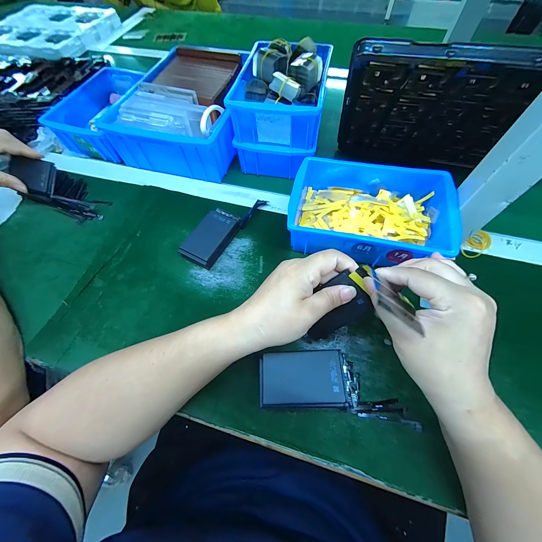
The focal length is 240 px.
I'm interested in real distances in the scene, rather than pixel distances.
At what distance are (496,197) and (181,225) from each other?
40.7 centimetres

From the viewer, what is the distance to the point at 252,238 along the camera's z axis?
364 mm

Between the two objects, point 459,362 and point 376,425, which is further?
point 376,425

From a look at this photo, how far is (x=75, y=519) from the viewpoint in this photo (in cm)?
17.6

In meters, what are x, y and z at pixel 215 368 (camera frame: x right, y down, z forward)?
(-0.049, 0.087, 0.211)

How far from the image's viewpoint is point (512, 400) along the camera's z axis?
0.255 meters

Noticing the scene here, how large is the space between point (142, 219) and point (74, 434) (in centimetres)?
29.2

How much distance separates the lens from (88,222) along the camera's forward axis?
389mm

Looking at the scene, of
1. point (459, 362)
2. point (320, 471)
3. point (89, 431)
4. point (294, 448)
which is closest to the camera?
point (459, 362)

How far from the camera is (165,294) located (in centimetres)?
32.2

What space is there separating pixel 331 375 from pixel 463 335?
11.5cm

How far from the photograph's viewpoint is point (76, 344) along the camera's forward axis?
294mm

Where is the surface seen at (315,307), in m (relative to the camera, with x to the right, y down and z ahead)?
(0.038, 0.031, 0.201)

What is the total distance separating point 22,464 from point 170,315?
0.166 m

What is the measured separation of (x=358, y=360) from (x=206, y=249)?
0.773 feet

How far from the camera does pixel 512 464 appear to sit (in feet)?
0.506

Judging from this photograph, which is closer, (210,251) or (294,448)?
(294,448)

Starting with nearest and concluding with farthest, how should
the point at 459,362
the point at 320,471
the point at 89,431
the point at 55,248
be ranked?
the point at 459,362 → the point at 89,431 → the point at 320,471 → the point at 55,248

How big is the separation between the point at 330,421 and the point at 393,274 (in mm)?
167

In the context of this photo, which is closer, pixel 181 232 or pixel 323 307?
pixel 323 307

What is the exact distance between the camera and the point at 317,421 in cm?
24.9

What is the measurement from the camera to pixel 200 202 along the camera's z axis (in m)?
0.396

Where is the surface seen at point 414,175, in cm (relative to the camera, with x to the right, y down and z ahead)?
(20.0, -13.3, 33.2)
